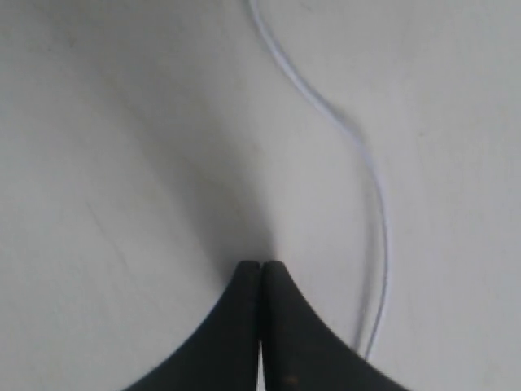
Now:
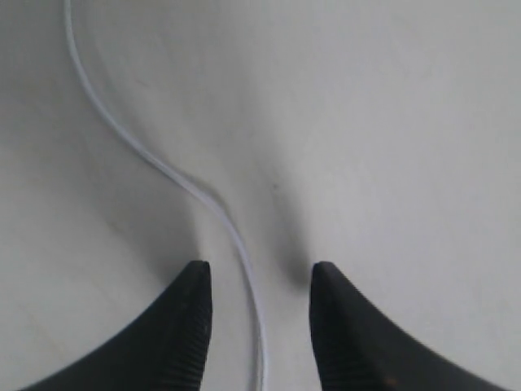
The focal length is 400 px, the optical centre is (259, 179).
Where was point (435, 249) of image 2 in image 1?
out of view
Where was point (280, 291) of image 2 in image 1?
[399, 239]
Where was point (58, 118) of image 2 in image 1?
[211, 36]
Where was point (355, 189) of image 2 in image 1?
[488, 150]
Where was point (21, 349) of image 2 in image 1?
[154, 257]
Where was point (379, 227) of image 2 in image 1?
[505, 191]
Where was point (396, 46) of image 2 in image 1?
out of view
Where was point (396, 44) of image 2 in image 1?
out of view
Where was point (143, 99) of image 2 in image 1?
[296, 28]
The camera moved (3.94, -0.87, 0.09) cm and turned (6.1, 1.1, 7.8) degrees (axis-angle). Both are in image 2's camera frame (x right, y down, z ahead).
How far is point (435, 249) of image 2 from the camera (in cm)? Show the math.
Same point in image 1: out of view, so can't triangulate
Depth by eye ≈ 13.7 cm
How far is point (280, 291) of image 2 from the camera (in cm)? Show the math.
Same point in image 1: (399, 239)
Lens distortion: small
With the camera's turn undone = (399, 239) rotated by (-6.1, -1.1, -7.8) degrees = (403, 263)
Disparity in x = 403 - 280 = 123 px
Pixels from centre = 403 - 259 = 144 px
Depth = (focal length × move right - pixels from centre × move ahead) / disparity = (400 × 3.94 - 144 × 0.09) / 123 = (1576 - 12.96) / 123 = 1563.04 / 123 = 12.7 cm
